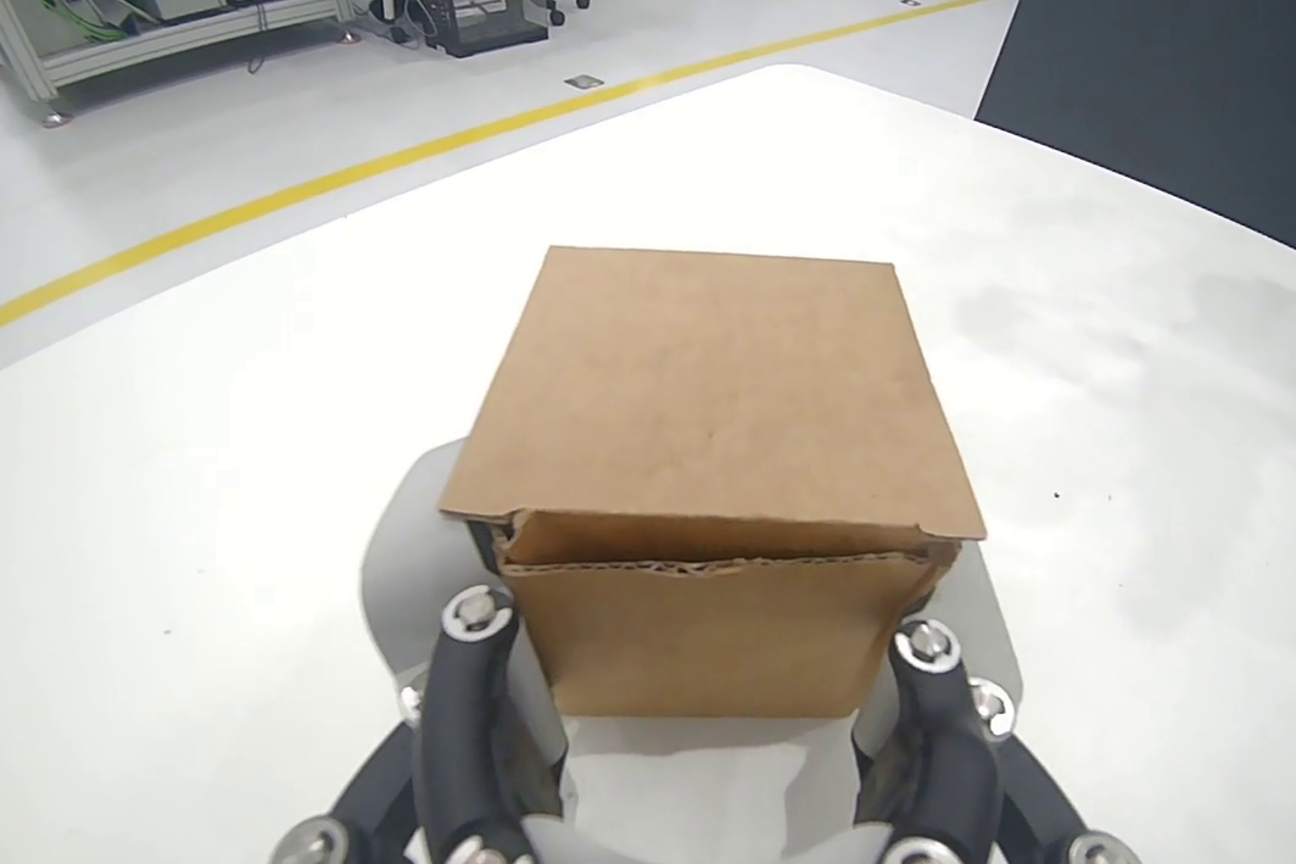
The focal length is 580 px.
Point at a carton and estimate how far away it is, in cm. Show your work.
Pixel: (713, 419)
Endpoints: (450, 476), (974, 495)
Size in pixels = √((974 − 450)² + (495 − 476)²) = 524 px
Physical size ≈ 8.6 cm
Depth = focal length × physical size / size in pixels = 580 × 8.6 / 524 = 9.5 cm
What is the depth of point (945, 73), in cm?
269.6
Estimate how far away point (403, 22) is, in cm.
229.2
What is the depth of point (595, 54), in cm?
239.0
